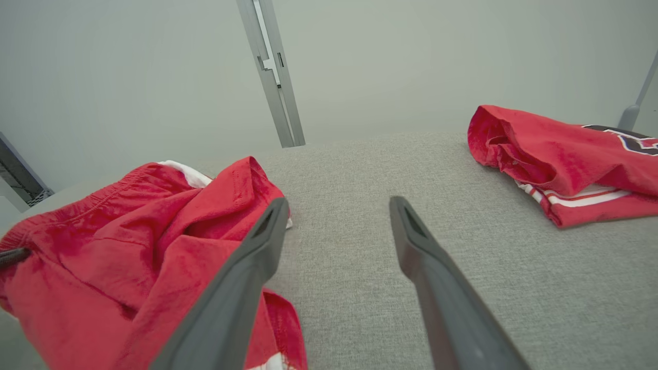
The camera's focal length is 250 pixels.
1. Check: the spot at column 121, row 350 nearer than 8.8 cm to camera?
No.
